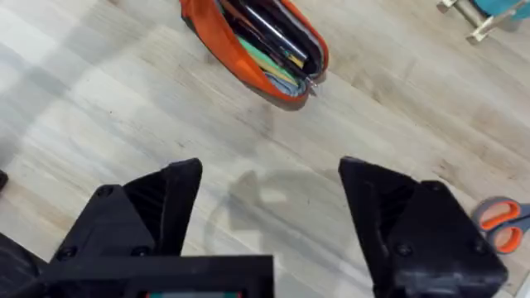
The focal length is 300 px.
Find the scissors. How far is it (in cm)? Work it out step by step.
Position in the image: (510, 222)
Opposite edges: (501, 197), (501, 252)
Size in pixels = 252 − 197 = 55 px
Physical size ≈ 8.0 cm
Distance from the camera = focal length × physical size ÷ size in pixels = 300 × 8.0 ÷ 55 = 43.6 cm
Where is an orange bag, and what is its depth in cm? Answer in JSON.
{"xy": [203, 16], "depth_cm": 38.7}
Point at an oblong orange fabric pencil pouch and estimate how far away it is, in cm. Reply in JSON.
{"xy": [262, 38], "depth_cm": 41.3}
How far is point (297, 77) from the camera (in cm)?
41.4
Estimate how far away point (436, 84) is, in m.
0.46
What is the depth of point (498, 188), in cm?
44.9
